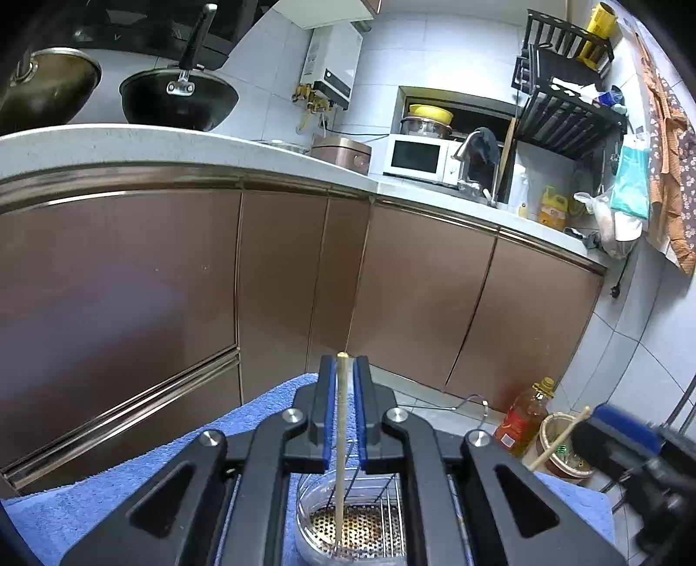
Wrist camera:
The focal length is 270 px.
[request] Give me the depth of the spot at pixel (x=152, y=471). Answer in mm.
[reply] About 175 millimeters.
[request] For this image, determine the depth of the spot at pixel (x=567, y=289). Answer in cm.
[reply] About 65 centimeters.
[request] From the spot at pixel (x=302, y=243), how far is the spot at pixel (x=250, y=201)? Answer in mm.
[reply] About 199 millimeters.
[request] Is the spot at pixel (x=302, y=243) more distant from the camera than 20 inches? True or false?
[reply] True.
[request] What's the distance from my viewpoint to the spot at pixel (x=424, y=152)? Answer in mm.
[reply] About 1211 millimeters.
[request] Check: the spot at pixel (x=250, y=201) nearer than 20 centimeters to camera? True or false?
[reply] False.
